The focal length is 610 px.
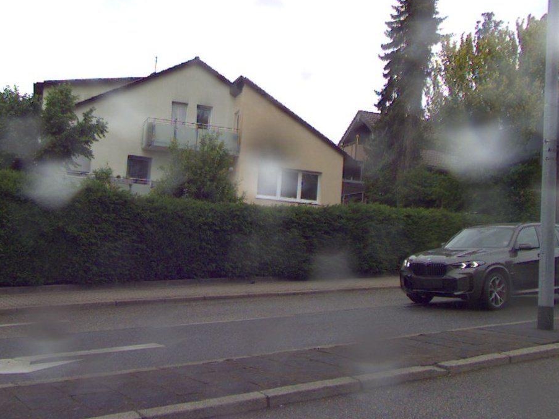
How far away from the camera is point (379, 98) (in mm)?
35189

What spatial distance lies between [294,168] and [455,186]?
7.20 meters

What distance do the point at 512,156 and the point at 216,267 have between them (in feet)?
48.2

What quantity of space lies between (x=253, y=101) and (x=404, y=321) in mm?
20131

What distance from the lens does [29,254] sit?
13.4 meters

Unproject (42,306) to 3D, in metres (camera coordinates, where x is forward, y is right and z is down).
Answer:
(11.59, -4.73, 1.87)

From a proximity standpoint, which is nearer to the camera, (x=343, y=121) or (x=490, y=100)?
(x=490, y=100)

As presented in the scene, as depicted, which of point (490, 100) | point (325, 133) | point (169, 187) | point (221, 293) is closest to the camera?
point (221, 293)

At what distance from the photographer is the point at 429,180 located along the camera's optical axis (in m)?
27.4

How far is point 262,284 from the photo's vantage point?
1618cm

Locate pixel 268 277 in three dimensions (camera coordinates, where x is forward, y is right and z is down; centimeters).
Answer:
(1782, -36, 189)

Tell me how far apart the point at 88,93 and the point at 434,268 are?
19.2 meters

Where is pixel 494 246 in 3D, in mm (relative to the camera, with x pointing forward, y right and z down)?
(13699, 4380, 737)

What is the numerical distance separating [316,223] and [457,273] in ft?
20.6

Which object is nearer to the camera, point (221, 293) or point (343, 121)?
point (221, 293)

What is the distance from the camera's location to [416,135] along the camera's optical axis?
33311 millimetres

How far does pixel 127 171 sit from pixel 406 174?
47.0 feet

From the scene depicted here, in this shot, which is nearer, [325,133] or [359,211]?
[359,211]

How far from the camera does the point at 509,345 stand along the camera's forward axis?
797cm

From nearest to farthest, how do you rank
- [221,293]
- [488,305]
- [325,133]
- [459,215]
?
[488,305] < [221,293] < [459,215] < [325,133]

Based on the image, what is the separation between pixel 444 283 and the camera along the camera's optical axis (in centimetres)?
1365

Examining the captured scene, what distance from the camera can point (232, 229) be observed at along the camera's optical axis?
17356 millimetres

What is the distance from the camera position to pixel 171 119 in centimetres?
2930
